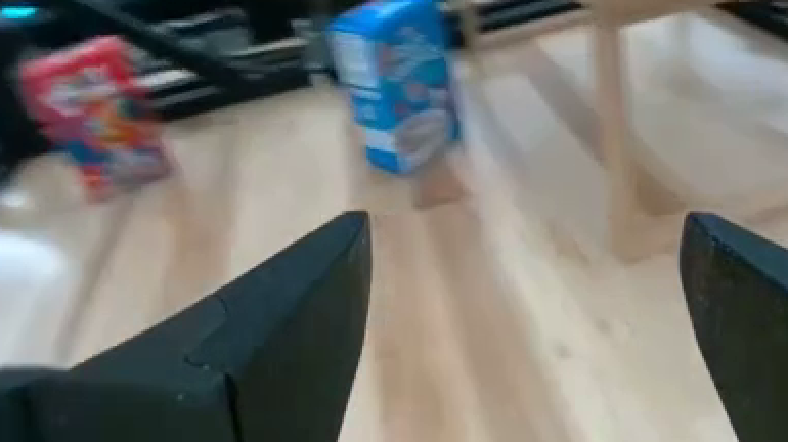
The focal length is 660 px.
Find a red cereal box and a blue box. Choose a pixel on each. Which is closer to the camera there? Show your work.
Red cereal box: pixel (84, 95), depth ≈ 53.4 cm
Blue box: pixel (385, 35), depth ≈ 46.8 cm
Comparison: 46.8 < 53.4
Answer: blue box
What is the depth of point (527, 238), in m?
0.426
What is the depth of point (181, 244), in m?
0.493
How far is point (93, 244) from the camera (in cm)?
51.5
